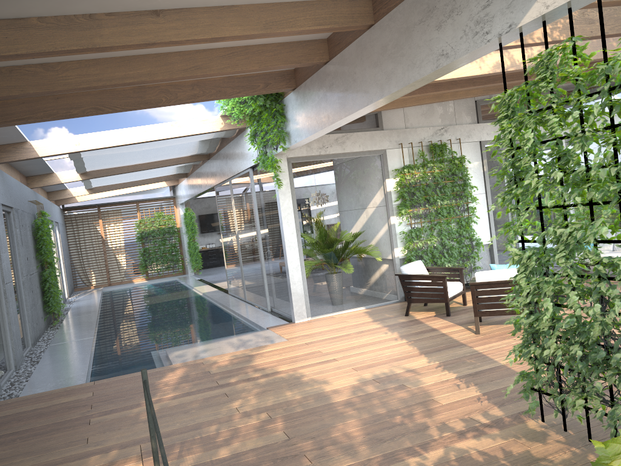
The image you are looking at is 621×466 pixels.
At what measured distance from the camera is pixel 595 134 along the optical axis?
122 inches

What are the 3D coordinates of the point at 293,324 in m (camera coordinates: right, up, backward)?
(-0.27, -1.46, -8.52)

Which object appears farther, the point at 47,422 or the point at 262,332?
the point at 262,332

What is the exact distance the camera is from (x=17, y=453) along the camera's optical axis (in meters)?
4.56

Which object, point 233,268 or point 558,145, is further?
point 233,268

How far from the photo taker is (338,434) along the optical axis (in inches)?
162

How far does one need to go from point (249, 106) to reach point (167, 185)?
1253 centimetres

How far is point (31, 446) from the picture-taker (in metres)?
4.69

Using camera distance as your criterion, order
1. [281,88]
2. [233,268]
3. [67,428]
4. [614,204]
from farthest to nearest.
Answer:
1. [233,268]
2. [281,88]
3. [67,428]
4. [614,204]

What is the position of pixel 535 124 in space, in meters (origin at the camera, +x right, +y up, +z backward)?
(1.47, 0.71, -3.51)

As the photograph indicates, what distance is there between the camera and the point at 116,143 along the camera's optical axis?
8954mm

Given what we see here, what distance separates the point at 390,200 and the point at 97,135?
198 inches

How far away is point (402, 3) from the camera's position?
15.1 feet

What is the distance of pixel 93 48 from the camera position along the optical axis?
14.0 ft

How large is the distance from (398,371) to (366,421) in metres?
1.28

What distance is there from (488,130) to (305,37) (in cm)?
525

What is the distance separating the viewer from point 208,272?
21022 millimetres

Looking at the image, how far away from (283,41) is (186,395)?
3.95 m

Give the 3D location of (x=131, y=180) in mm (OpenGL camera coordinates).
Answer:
(-5405, 1582, -16222)

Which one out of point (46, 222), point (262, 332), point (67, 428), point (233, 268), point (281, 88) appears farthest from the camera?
point (233, 268)

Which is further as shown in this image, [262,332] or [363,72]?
[262,332]

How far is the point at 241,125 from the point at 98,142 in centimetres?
237

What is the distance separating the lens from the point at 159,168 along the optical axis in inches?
569
